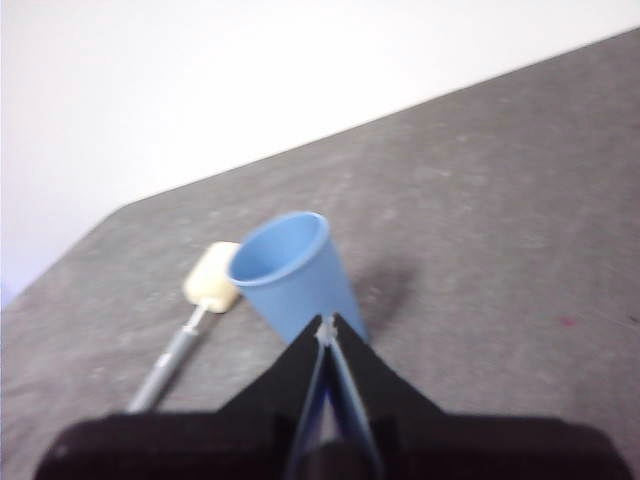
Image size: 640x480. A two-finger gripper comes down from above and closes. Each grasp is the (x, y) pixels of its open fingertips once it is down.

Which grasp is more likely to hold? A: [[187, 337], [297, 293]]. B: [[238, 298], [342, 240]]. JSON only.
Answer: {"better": "B", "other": "slips"}

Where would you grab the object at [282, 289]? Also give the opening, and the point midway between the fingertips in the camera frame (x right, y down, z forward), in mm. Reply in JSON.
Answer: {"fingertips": [[240, 309], [344, 244]], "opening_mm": 90, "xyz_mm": [-26, 28, 333]}

